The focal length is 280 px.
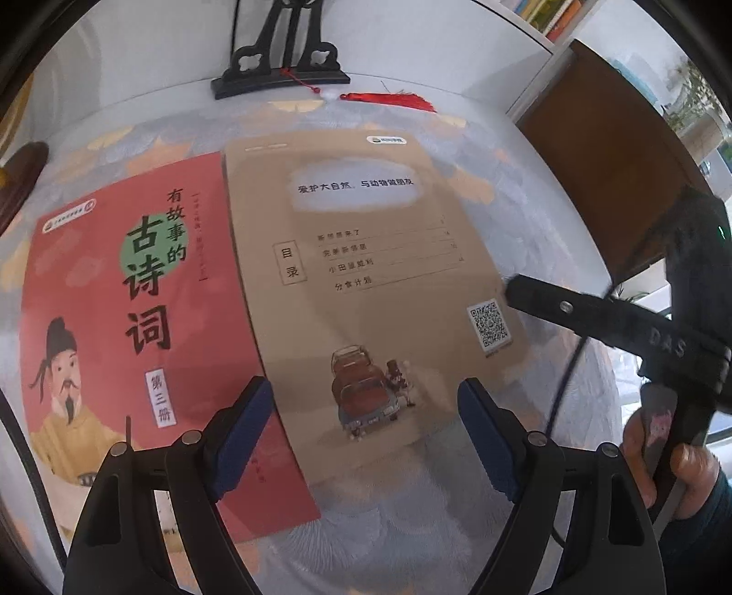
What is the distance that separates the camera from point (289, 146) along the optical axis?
17.6cm

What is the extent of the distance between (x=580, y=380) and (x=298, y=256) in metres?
0.236

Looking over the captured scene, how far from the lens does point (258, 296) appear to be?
12.9cm

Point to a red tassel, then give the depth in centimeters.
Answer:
(394, 99), 26.3 centimeters

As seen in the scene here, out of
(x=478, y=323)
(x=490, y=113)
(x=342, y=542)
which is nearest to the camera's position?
(x=342, y=542)

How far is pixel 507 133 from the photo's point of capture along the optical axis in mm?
331

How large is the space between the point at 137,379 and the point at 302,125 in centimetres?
21.8

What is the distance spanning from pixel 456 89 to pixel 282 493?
0.527m

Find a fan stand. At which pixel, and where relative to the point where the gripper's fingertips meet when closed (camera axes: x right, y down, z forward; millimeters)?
[279,78], offset (-89, -278, 87)

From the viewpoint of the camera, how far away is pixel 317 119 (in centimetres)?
20.6

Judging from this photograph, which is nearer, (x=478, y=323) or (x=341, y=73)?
(x=478, y=323)

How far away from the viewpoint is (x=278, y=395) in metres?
0.115

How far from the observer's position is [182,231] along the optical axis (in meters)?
0.129

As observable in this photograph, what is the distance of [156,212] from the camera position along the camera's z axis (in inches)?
5.04

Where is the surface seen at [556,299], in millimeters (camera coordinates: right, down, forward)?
(97, -3, 117)

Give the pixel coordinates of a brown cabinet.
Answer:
[612,159]

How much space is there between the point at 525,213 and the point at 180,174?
11.75 inches

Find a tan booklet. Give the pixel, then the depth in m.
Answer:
(366, 283), 0.148 m

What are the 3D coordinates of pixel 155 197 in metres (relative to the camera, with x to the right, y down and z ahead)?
(-0.130, -0.068, 0.132)

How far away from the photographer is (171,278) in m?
0.119

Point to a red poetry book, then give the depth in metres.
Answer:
(137,330), 0.104 metres

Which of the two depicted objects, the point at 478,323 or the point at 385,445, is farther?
the point at 478,323
